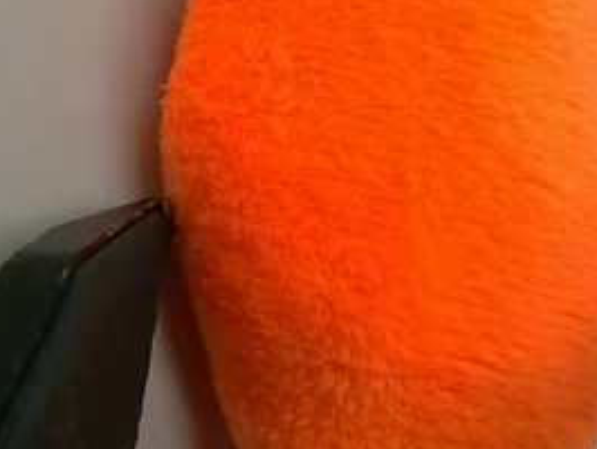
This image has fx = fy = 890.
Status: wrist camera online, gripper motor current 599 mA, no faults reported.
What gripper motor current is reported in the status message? The reported gripper motor current is 599 mA.
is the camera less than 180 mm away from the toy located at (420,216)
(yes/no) yes
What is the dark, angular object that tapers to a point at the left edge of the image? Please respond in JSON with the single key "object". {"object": "gripper finger"}
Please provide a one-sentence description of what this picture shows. The picture shows a close-up view of a fuzzy, bright orange plush item on a pale surface, with the tip of a dark gripper finger beside its left edge.
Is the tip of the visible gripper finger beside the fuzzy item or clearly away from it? Beside the fuzzy item
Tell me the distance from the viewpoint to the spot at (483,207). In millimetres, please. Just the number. 93
